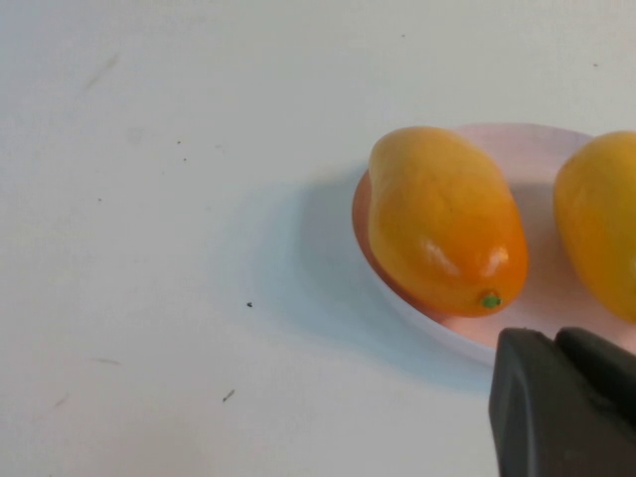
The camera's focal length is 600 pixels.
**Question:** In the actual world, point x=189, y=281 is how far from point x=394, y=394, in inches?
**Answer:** About 4.6 in

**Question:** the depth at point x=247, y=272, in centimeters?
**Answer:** About 30.3 cm

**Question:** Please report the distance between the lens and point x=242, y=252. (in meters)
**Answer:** About 0.314 m

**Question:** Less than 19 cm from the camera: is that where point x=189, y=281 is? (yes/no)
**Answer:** No

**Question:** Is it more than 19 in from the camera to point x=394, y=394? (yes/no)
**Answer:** No

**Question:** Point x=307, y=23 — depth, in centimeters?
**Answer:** About 53.4 cm

